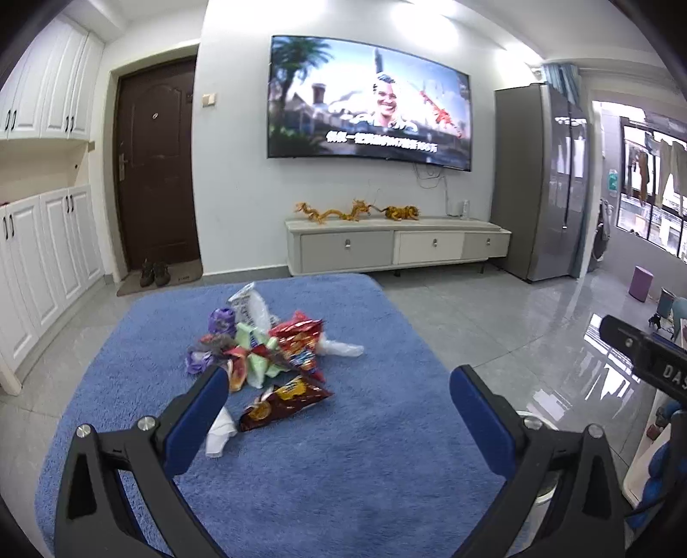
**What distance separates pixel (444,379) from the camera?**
The camera is 12.7 in from pixel (444,379).

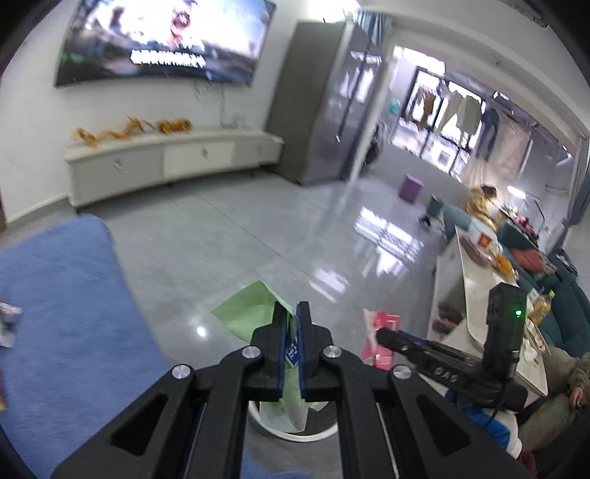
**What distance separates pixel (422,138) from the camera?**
The camera is 121.5 in from pixel (422,138).

